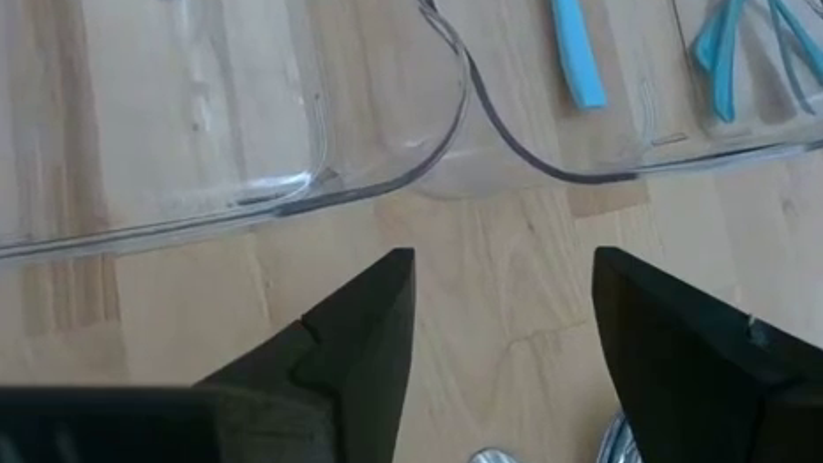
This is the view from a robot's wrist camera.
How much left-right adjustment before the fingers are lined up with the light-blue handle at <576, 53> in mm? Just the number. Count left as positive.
-51
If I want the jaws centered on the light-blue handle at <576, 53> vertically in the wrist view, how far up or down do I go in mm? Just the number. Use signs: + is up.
11
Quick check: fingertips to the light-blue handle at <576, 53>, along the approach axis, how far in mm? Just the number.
185
